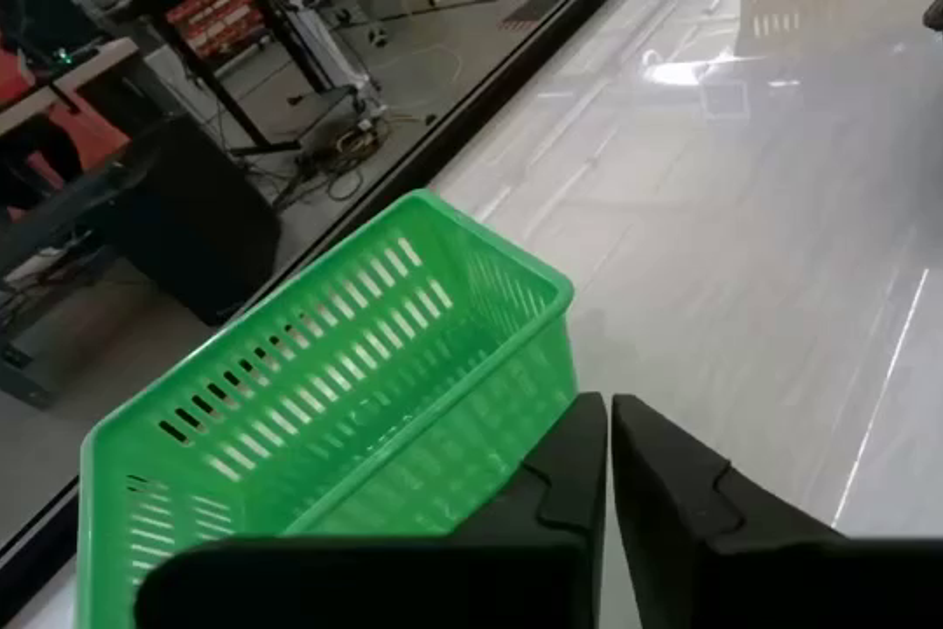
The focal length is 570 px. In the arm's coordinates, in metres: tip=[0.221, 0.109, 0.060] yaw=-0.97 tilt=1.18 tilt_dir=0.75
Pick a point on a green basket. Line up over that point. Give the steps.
Green basket: at (360, 409)
Spot straight below the gripper: (681, 559)
Offset right in the image ≈ -0.125 m
Offset up in the image ≈ 0.082 m
Image right, in the arm's axes = (cos(yaw), sin(yaw)) = (cos(-0.97), sin(-0.97)) = (0.565, -0.825)
Image up, in the arm's axes = (-sin(yaw), cos(yaw)) = (0.825, 0.565)
Move = offset right × image right + offset up × image up = -0.125 × (0.565, -0.825) + 0.082 × (0.825, 0.565) = (-0.003, 0.149) m
New position = tip + move = (0.221, 0.109) + (-0.003, 0.149) = (0.218, 0.258) m
Distance to move = √((-0.003)² + 0.149²) = 0.149 m
Lined up before the move (within 0.02 m)? 0.149 ≥ 0.02, so no
